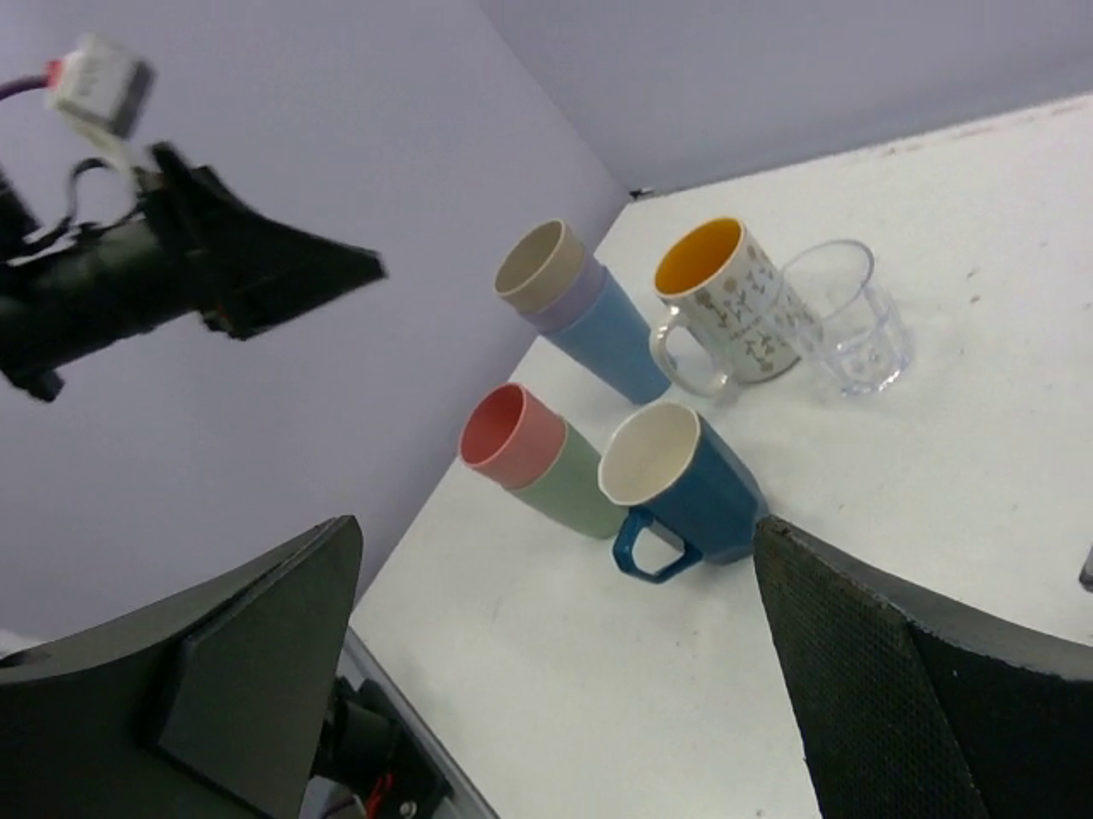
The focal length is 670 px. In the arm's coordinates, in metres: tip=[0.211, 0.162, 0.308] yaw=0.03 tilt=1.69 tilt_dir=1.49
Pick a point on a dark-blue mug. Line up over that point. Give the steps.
Dark-blue mug: at (670, 468)
Going straight down, the gripper lands: below the picture
Error right in the picture ≈ -0.082 m
Error up in the picture ≈ 0.219 m
Picture right, in the arm's axes = (cos(yaw), sin(yaw)) = (cos(0.03), sin(0.03)) = (1.000, 0.030)
Picture up, in the arm's axes = (-sin(yaw), cos(yaw)) = (-0.030, 1.000)
Move = error right × picture right + error up × picture up = -0.082 × (1.000, 0.030) + 0.219 × (-0.030, 1.000) = (-0.089, 0.217) m
Goal = tip + move = (0.211, 0.162) + (-0.089, 0.217) = (0.122, 0.379) m
Distance to move = √((-0.089)² + 0.217²) = 0.235 m
Lined up already (within 0.02 m)? 0.235 ≥ 0.02, so no
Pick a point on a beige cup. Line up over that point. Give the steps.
Beige cup: at (525, 282)
Going straight down, the gripper lands: below the picture
Error right in the picture ≈ -0.135 m
Error up in the picture ≈ 0.399 m
Picture right, in the arm's axes = (cos(yaw), sin(yaw)) = (cos(0.03), sin(0.03)) = (1.000, 0.030)
Picture up, in the arm's axes = (-sin(yaw), cos(yaw)) = (-0.030, 1.000)
Move = error right × picture right + error up × picture up = -0.135 × (1.000, 0.030) + 0.399 × (-0.030, 1.000) = (-0.147, 0.395) m
Goal = tip + move = (0.211, 0.162) + (-0.147, 0.395) = (0.064, 0.557) m
Distance to move = √((-0.147)² + 0.395²) = 0.421 m
Lined up already (within 0.02 m)? 0.421 ≥ 0.02, so no
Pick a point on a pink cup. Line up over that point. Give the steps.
Pink cup: at (509, 442)
Going straight down, the gripper lands: below the picture
Error right in the picture ≈ -0.183 m
Error up in the picture ≈ 0.271 m
Picture right, in the arm's axes = (cos(yaw), sin(yaw)) = (cos(0.03), sin(0.03)) = (1.000, 0.030)
Picture up, in the arm's axes = (-sin(yaw), cos(yaw)) = (-0.030, 1.000)
Move = error right × picture right + error up × picture up = -0.183 × (1.000, 0.030) + 0.271 × (-0.030, 1.000) = (-0.191, 0.266) m
Goal = tip + move = (0.211, 0.162) + (-0.191, 0.266) = (0.020, 0.428) m
Distance to move = √((-0.191)² + 0.266²) = 0.327 m
Lined up already (within 0.02 m)? 0.327 ≥ 0.02, so no
